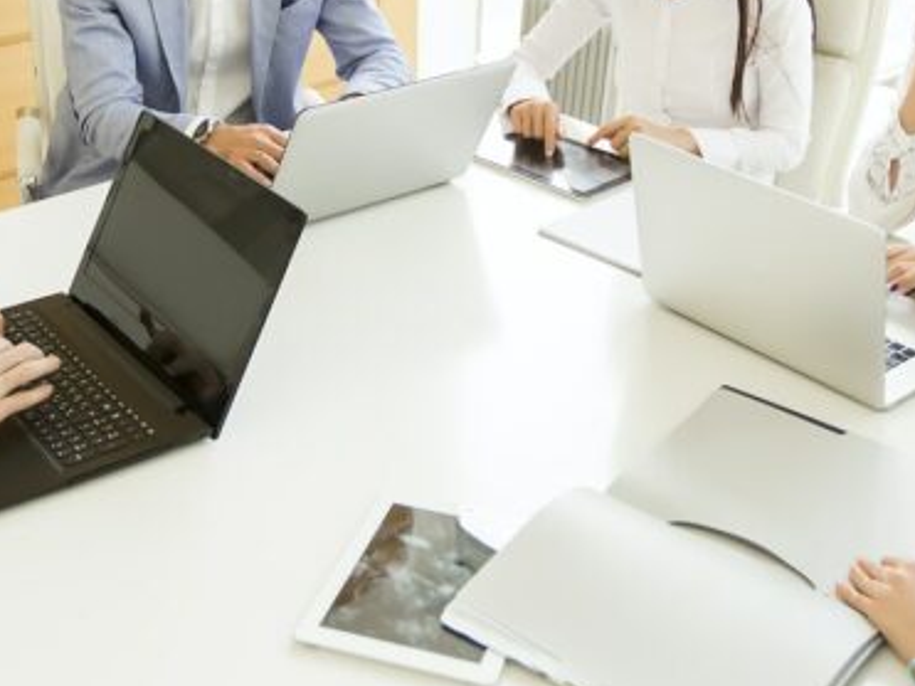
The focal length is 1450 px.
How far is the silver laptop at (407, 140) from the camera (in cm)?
206.1
